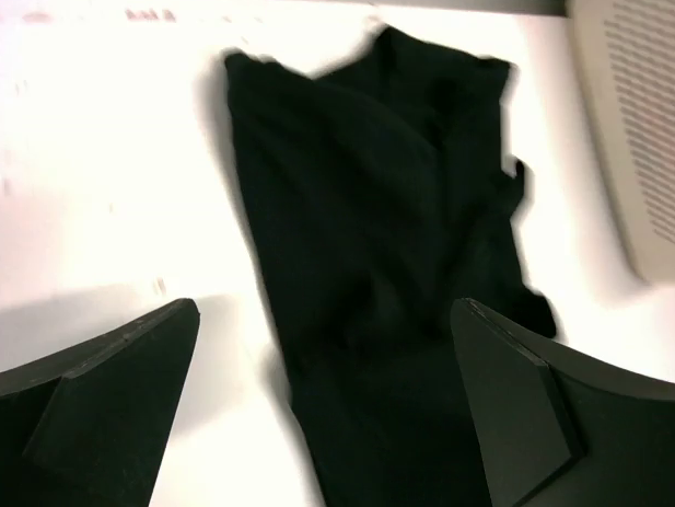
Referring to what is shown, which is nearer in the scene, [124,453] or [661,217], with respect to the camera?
[124,453]

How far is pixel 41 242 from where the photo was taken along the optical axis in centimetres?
19.4

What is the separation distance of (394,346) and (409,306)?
29mm

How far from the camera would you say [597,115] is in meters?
0.42

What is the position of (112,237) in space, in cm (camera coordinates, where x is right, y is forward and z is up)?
(-11.1, 20.9, 0.8)

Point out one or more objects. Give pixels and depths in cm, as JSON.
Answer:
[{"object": "long strip", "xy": [392, 266], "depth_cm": 27.7}]

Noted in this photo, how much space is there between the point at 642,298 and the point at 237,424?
1.427 ft

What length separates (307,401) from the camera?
24.8cm

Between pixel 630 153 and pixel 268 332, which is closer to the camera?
pixel 268 332

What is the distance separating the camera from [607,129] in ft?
1.37

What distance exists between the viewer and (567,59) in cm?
41.8

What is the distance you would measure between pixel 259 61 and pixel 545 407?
0.748 ft

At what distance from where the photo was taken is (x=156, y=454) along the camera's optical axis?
119 mm

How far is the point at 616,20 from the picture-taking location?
1.264 feet

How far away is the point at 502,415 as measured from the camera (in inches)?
4.12

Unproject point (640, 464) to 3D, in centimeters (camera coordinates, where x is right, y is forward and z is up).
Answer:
(4.2, 5.9, -2.9)

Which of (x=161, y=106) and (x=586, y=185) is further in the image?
(x=586, y=185)

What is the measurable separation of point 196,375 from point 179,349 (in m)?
0.10
